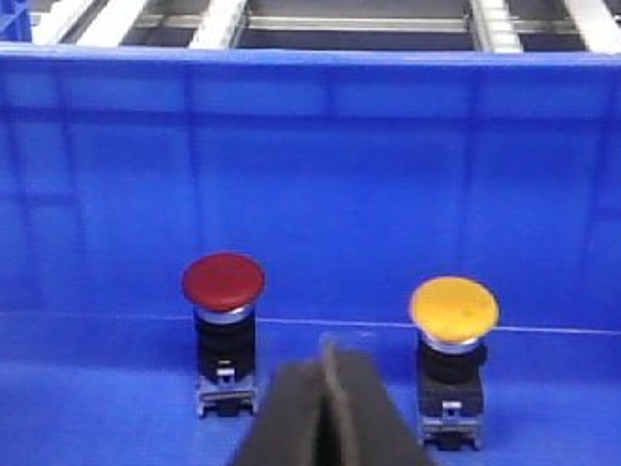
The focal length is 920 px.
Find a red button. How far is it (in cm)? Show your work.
Pixel: (222, 280)
Endpoints: (182, 282), (263, 282)
Size in pixels = 263 - 182 = 81 px
True size ≈ 3.7 cm
Depth = focal length · true size / size in pixels = 920 · 3.7 / 81 = 42.0 cm
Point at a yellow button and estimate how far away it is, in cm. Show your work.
Pixel: (454, 309)
Endpoints: (409, 310), (498, 310)
Size in pixels = 498 - 409 = 89 px
True size ≈ 3.9 cm
Depth = focal length · true size / size in pixels = 920 · 3.9 / 89 = 40.3 cm
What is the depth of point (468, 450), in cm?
44.0
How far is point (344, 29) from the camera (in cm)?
111.5
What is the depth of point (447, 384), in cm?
42.1
